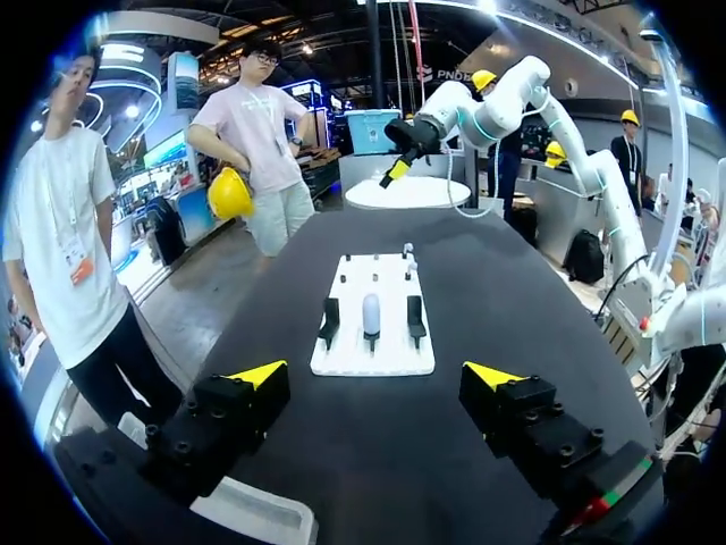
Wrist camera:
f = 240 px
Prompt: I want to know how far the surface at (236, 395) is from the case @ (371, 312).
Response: around 9.3 in

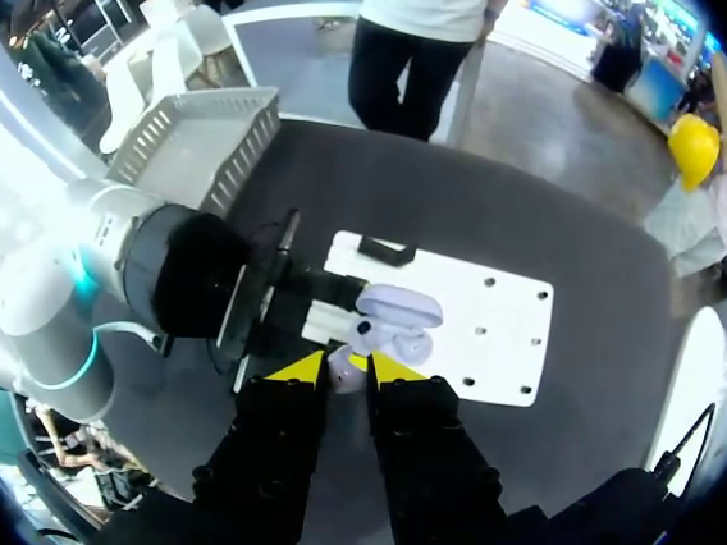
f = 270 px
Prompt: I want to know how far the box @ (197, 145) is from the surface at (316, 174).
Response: around 11.0 in

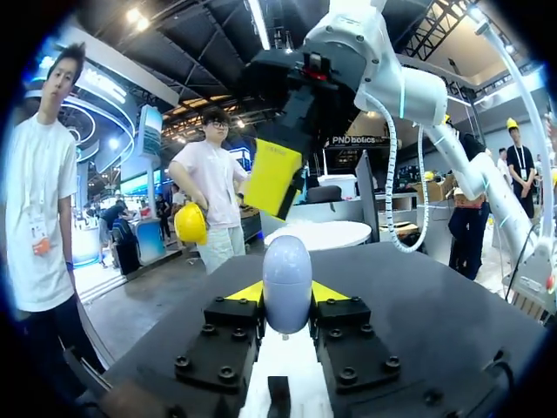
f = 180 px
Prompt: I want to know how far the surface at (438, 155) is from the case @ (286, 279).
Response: around 229.3 in

